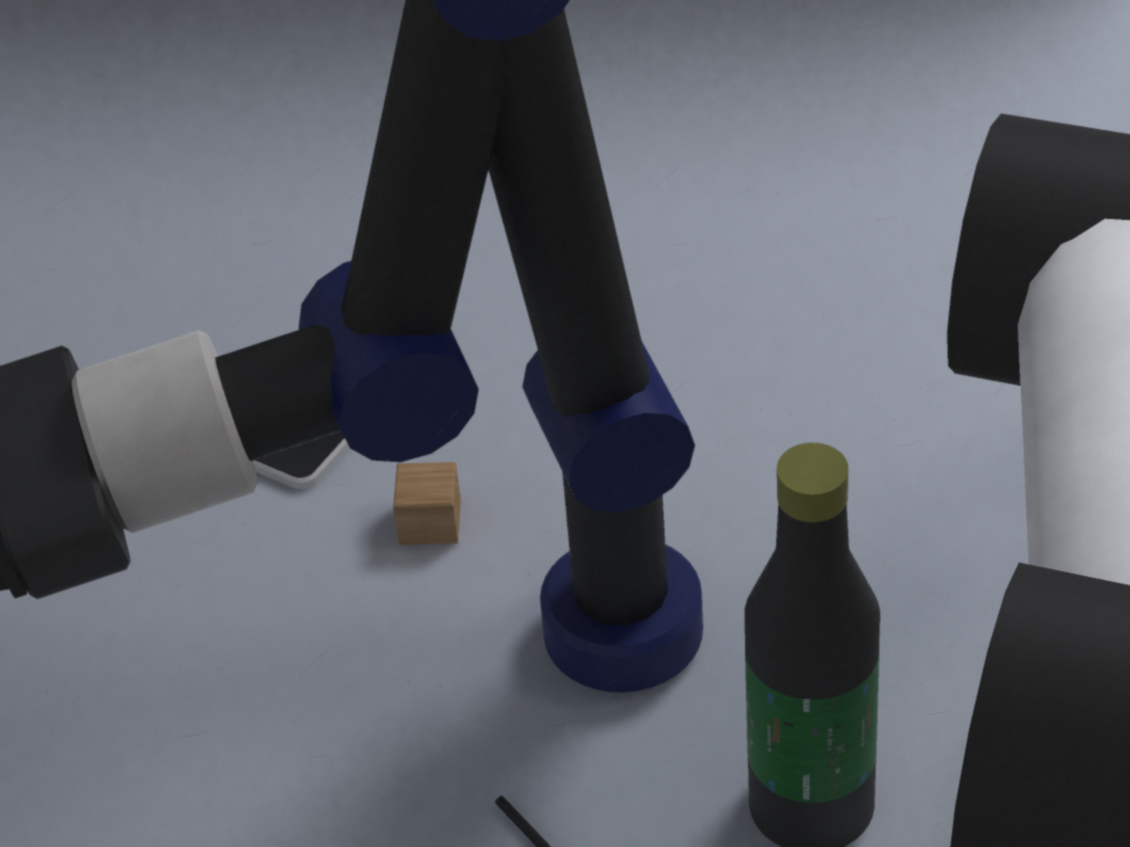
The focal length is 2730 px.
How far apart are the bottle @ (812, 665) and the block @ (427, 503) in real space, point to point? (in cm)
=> 30 cm.
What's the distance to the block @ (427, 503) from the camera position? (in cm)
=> 141 cm.
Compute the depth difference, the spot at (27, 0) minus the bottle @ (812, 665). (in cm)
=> 62 cm.
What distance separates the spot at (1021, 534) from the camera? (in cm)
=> 141 cm.
